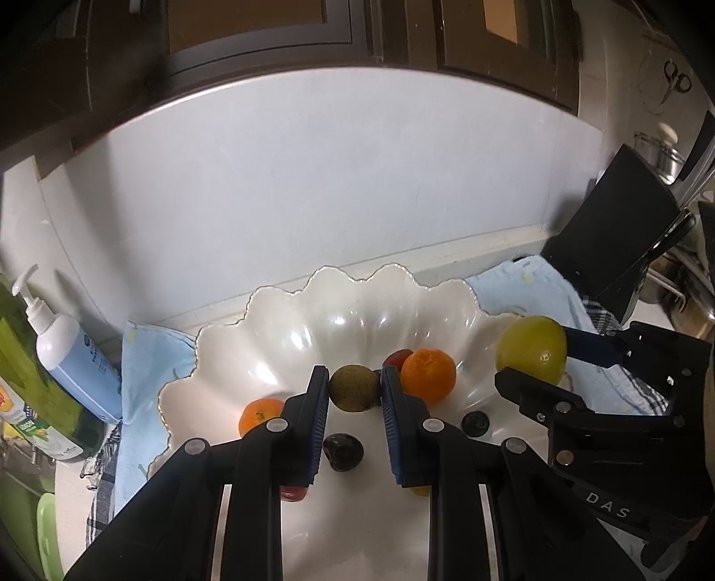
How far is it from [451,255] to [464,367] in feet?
0.47

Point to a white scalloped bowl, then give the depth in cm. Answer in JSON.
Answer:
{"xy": [276, 338], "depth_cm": 23.5}

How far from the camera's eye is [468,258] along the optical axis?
0.31 meters

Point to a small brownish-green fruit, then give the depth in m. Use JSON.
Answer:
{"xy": [353, 389], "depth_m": 0.110}

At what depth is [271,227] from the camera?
220 mm

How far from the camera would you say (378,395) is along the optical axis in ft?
0.38

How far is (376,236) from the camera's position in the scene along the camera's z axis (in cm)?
26.4

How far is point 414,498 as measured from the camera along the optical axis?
0.15 metres

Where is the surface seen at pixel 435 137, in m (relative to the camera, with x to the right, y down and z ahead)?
(0.076, -0.154, 0.213)

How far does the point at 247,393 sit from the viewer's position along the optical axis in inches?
8.31

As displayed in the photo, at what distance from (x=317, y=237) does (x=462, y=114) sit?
0.616ft

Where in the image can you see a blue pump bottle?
[72, 358]

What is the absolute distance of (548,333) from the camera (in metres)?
0.12

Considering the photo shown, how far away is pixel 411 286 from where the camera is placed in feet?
0.80

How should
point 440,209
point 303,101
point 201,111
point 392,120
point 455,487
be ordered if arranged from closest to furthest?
point 455,487
point 201,111
point 303,101
point 392,120
point 440,209

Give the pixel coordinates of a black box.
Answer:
(625, 233)

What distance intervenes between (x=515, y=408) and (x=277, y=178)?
0.26 m

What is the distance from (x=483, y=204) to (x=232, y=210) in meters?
0.27

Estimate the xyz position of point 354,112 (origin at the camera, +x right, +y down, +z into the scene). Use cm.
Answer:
(0.0, -15.1, 17.9)

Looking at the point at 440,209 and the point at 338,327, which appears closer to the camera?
the point at 338,327

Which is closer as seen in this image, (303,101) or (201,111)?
(201,111)
